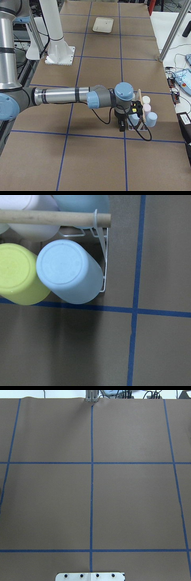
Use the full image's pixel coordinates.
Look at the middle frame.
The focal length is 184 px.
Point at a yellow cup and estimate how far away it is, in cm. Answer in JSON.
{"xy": [12, 272], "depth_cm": 19.9}
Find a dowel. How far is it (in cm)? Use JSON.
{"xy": [46, 218], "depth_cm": 18.5}
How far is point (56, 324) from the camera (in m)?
0.348
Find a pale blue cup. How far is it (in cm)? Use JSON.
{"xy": [68, 271], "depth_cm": 19.7}
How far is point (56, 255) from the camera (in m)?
0.199
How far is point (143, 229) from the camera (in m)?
0.361
